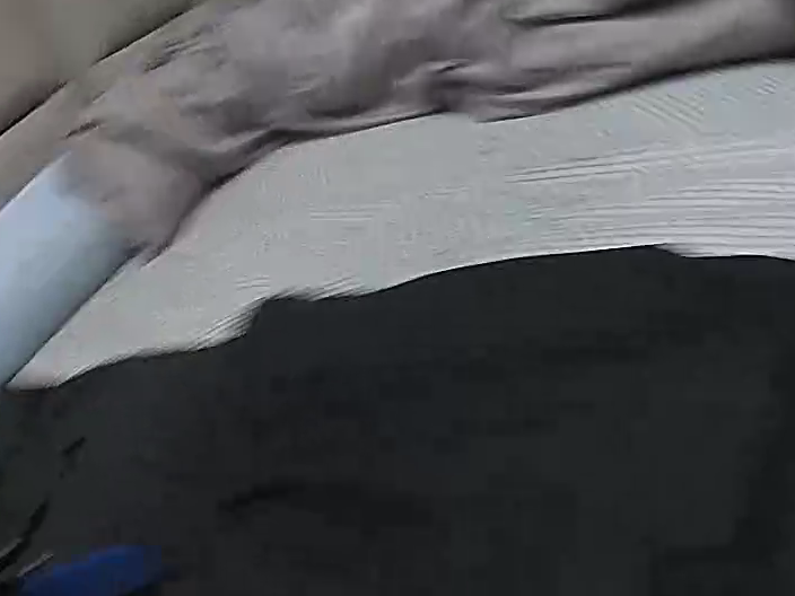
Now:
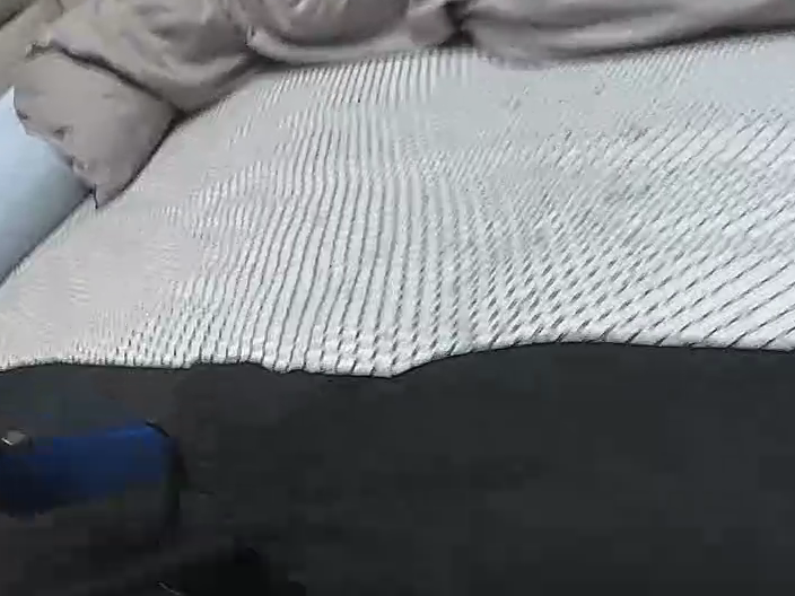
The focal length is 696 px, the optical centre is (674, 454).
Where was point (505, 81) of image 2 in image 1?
[481, 136]
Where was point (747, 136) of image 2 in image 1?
[666, 157]
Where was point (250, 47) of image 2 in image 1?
[267, 122]
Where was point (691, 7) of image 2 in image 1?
[629, 59]
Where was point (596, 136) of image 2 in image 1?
[551, 170]
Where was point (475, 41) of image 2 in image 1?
[455, 105]
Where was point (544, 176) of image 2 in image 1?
[510, 204]
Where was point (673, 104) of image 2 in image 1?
[611, 140]
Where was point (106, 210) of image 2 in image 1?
[152, 263]
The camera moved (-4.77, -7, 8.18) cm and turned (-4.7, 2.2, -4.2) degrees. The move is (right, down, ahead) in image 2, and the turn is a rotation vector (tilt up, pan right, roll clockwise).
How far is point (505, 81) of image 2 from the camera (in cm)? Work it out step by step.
In image 1: (481, 136)
Lens distortion: too large to triangulate
Depth ≈ 45.4 cm
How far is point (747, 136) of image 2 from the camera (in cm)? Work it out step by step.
In image 1: (666, 157)
Lens distortion: too large to triangulate
Depth ≈ 36.3 cm
